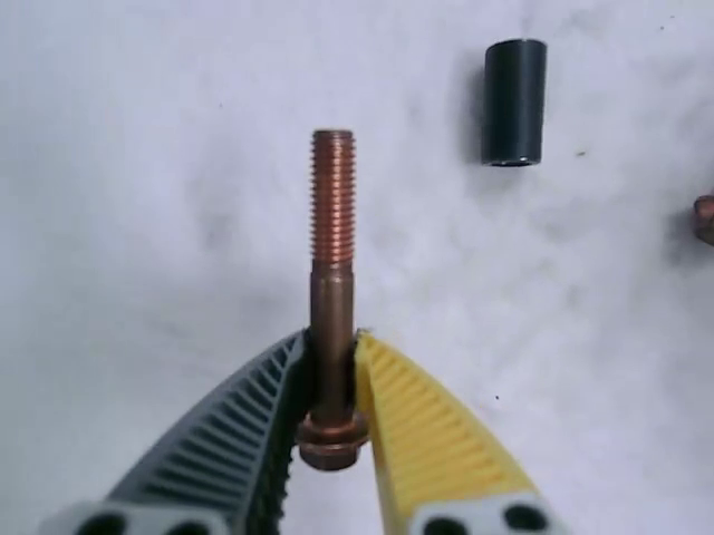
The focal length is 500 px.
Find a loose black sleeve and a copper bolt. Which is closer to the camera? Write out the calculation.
Loose black sleeve: pixel (513, 100), depth ~ 14.6 cm
Copper bolt: pixel (331, 201), depth ~ 10.9 cm
Comparison: 10.9 < 14.6
Closer to the camera: copper bolt
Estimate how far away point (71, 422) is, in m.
0.191
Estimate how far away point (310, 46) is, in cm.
16.5
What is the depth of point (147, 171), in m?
0.176
